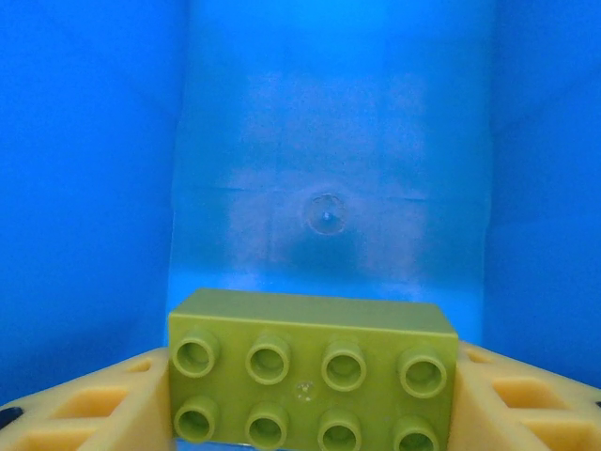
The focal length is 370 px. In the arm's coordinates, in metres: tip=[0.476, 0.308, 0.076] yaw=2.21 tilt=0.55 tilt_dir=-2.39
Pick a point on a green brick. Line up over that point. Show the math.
Green brick: pixel (288, 371)
Where the gripper would land: (305, 364)
Gap right in the picture ≈ -0.002 m
Gap up in the picture ≈ 0.002 m
Picture right, in the arm's axes = (cos(yaw), sin(yaw)) = (cos(2.21), sin(2.21)) = (-0.597, 0.803)
Picture up, in the arm's axes = (-sin(yaw), cos(yaw)) = (-0.803, -0.597)
Move = gap right × picture right + gap up × picture up = -0.002 × (-0.597, 0.803) + 0.002 × (-0.803, -0.597) = (0.000, -0.003) m
Goal = tip + move = (0.476, 0.308) + (0.000, -0.003) = (0.476, 0.305) m
Length of the move = √(0.000² + (-0.003)²) = 0.003 m
Lined up to begin with (within 0.02 m)? 0.003 < 0.02, so yes
